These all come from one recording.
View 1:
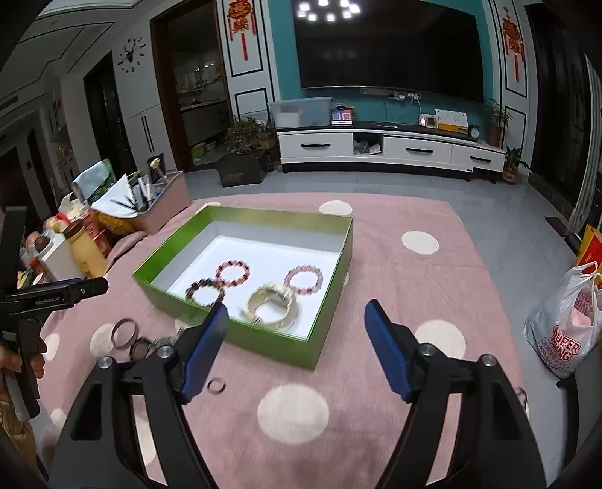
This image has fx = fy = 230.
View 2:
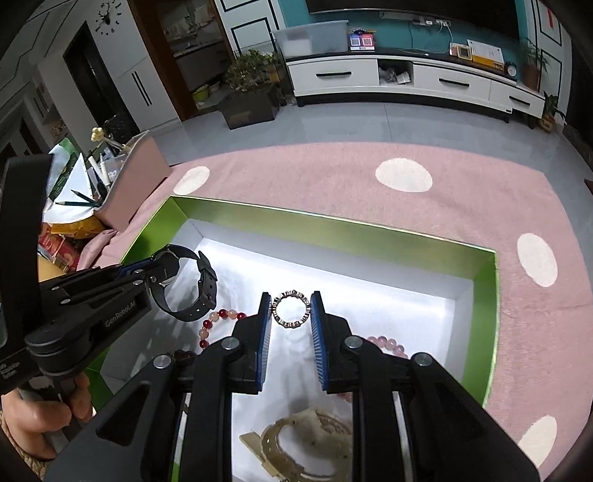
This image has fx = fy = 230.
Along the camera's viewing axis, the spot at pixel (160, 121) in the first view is 211.5 centimetres out.
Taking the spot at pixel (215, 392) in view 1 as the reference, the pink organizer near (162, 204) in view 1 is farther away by 31.3 centimetres.
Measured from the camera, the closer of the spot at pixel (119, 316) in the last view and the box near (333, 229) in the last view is the spot at pixel (119, 316) in the last view.
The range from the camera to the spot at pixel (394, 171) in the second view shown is 26.2 centimetres.
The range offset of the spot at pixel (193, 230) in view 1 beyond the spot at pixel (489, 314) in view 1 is 16.2 centimetres.
